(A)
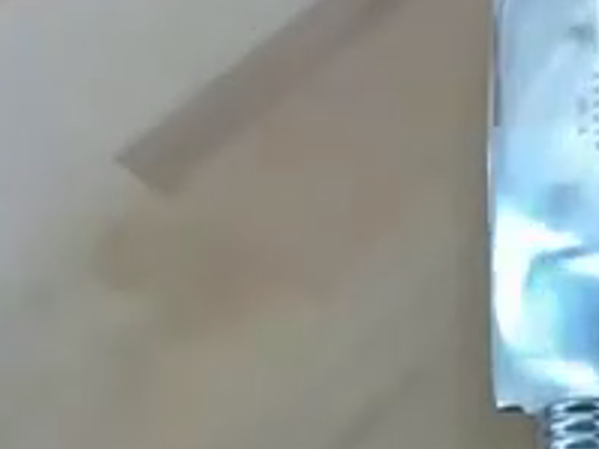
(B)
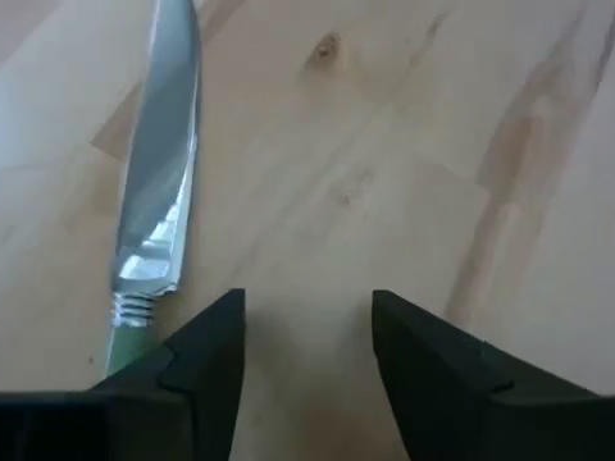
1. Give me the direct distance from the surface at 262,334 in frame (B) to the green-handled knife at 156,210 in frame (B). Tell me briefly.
About 4.6 cm, straight-line.
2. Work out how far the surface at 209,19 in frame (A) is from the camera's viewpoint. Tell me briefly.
18.5 cm from the camera.
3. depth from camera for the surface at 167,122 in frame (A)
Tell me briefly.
Estimated at 17.0 cm.
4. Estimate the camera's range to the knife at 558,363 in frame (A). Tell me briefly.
Its depth is about 11.0 cm.
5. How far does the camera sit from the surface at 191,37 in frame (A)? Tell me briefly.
The camera is 18.2 cm from the surface at 191,37 in frame (A).
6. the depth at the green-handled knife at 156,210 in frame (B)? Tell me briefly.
That's 11.5 cm.
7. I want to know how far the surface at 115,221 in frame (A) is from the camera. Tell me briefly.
About 15.9 cm from the camera.
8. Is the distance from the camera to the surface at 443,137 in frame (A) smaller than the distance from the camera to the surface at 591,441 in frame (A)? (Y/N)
N
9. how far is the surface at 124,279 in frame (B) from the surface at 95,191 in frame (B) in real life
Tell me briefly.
~3.1 cm
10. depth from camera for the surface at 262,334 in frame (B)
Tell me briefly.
Depth: 11.0 cm.
